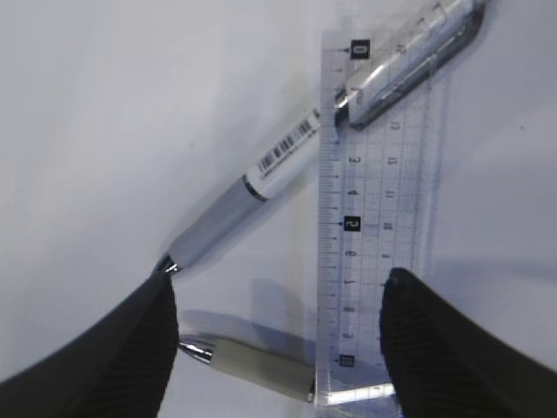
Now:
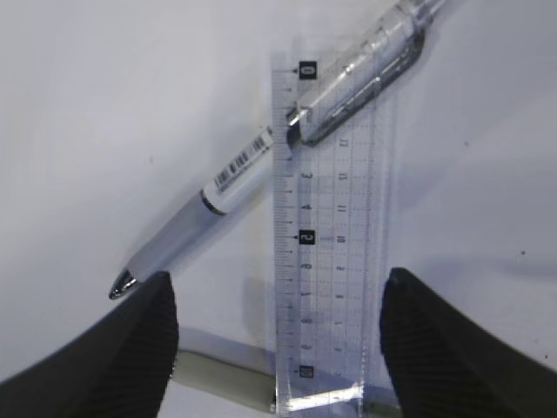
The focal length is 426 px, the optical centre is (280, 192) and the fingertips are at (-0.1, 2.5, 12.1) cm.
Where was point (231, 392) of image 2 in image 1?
[270, 380]
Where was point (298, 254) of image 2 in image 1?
[342, 241]
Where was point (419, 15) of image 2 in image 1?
out of view
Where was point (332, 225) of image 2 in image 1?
[379, 212]
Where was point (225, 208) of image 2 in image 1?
[268, 194]
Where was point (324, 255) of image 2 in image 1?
[369, 242]
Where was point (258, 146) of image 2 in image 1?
[304, 130]
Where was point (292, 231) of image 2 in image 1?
[337, 217]
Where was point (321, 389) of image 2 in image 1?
[361, 379]
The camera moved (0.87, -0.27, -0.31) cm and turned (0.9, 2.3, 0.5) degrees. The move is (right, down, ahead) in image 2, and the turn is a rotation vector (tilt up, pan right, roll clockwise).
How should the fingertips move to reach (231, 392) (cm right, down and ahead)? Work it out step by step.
Match in image 1: (270, 380)
Lens distortion: small
Without the rotation = (270, 380) rotated by (-0.9, -2.3, -0.5) degrees = (254, 389)
Shift in x = 254 - 231 = 23 px
Pixels from centre = 254 - 280 = -26 px
Depth = (focal length · move right - pixels from centre · move ahead) / shift = (426 · 0.87 - (-26) · (-0.31)) / 23 = (370.62 - 8.06) / 23 = 362.56 / 23 = 15.8 cm
Right of the camera = (x - centre x) · depth / focal length = (231 - 280) · 15.8 / 426 = -1.8 cm
Down from the camera = (y - centre y) · depth / focal length = (392 - 192) · 15.8 / 426 = 7.4 cm
From the fingertips = (right, down, depth) - fingertips = (-1.8, 7.4, 15.8) - (-0.1, 2.5, 12.1) = (-1.7, 4.9, 3.7) cm
Between the fingers? no
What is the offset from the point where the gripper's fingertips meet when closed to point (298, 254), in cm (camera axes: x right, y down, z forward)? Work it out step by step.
Match in image 1: (342, 241)
Lens distortion: small
Without the rotation = (342, 241) rotated by (-0.9, -2.3, -0.5) degrees = (325, 247)
Shift in x = 325 - 298 = 27 px
Pixels from centre = 325 - 280 = 45 px
Depth = (focal length · move right - pixels from centre · move ahead) / shift = (426 · 0.87 - 45 · (-0.31)) / 27 = (370.62 - (-13.95)) / 27 = 384.57 / 27 = 14.2 cm
Right of the camera = (x - centre x) · depth / focal length = (298 - 280) · 14.2 / 426 = 0.6 cm
Down from the camera = (y - centre y) · depth / focal length = (254 - 192) · 14.2 / 426 = 2.1 cm
From the fingertips = (right, down, depth) - fingertips = (0.6, 2.1, 14.2) - (-0.1, 2.5, 12.1) = (0.7, -0.4, 2.1) cm
Between the fingers? no
